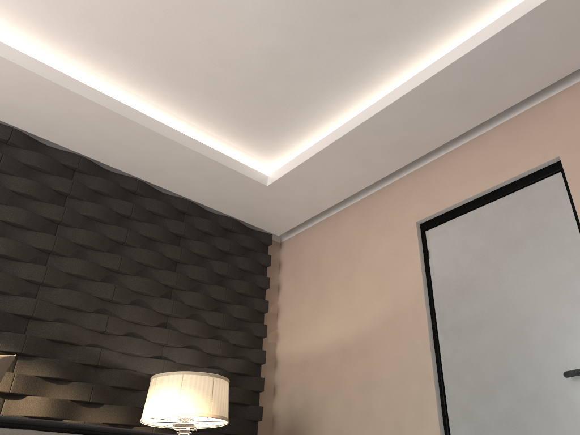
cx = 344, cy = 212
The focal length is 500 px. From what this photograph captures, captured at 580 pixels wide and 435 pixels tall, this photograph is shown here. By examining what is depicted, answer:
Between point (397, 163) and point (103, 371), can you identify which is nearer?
point (103, 371)

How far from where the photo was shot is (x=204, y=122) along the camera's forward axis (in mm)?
3313

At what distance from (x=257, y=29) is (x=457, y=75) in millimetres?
1121

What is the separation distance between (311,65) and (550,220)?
160 cm

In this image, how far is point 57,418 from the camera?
8.64 ft

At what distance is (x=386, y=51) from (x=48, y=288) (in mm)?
2363

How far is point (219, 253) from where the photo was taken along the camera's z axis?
383 centimetres

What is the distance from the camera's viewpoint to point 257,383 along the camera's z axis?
362cm

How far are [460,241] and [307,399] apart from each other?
61.2 inches

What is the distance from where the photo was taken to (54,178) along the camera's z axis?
3.11 meters

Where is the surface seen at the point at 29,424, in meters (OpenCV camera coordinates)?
(-0.60, 0.40, 0.94)

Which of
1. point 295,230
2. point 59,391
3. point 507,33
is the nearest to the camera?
point 507,33

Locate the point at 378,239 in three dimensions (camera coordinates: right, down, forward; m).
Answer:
(0.24, 0.19, 3.55)

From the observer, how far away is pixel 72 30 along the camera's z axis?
266 centimetres

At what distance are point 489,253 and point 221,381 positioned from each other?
169cm

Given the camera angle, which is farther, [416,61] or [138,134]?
[138,134]

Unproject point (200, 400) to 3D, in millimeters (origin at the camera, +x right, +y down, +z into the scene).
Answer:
(-756, 983, 2611)

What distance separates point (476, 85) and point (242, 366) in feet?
8.07

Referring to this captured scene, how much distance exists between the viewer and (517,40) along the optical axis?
8.41 ft

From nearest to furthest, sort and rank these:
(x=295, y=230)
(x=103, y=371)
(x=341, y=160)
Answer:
(x=103, y=371)
(x=341, y=160)
(x=295, y=230)

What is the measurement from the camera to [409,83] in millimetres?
2884

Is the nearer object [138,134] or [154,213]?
[138,134]

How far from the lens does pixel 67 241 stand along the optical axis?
119 inches
